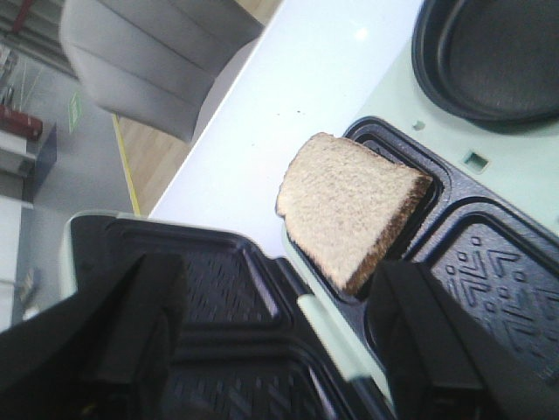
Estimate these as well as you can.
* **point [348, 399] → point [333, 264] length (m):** 0.096
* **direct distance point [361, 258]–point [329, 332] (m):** 0.059
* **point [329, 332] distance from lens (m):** 0.317
